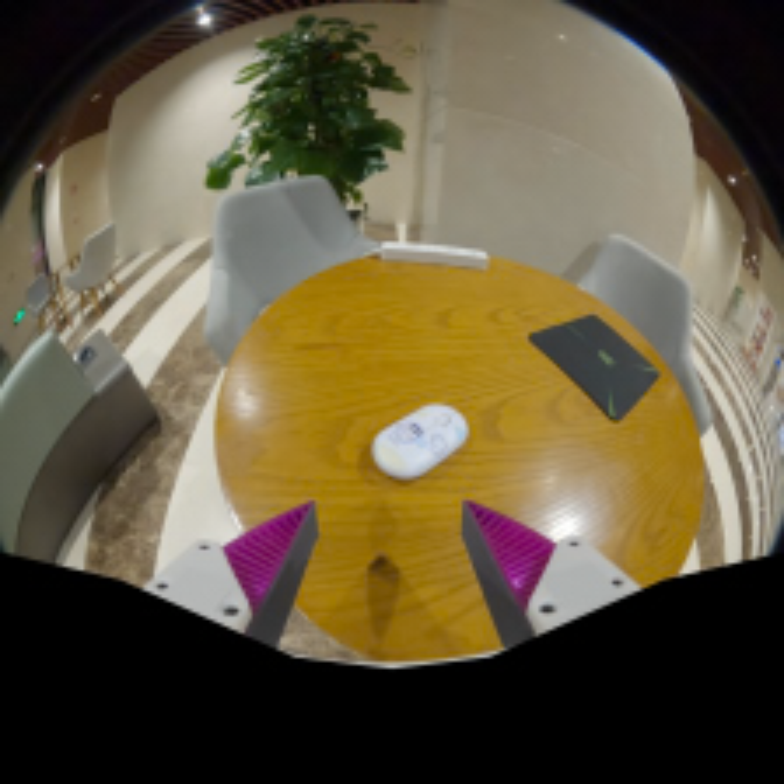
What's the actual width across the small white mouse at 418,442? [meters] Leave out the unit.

0.051

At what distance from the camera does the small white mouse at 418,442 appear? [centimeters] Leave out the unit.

28.2

